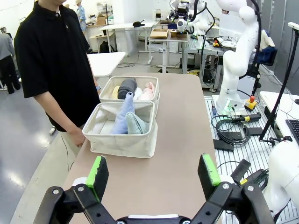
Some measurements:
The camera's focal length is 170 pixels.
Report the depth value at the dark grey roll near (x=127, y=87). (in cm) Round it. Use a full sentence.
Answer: The dark grey roll near (x=127, y=87) has a depth from the camera of 82 cm.
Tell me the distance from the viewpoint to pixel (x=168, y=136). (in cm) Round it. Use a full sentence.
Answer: From where the picture was taken, pixel (x=168, y=136) is about 77 cm away.
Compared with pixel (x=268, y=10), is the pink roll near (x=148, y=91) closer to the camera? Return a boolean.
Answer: True
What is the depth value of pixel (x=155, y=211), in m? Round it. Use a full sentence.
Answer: From the lens, pixel (x=155, y=211) is about 0.50 m away.
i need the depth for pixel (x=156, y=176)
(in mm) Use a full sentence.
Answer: Looking through the camera, pixel (x=156, y=176) is about 611 mm away.
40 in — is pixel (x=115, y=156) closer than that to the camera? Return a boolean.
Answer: True
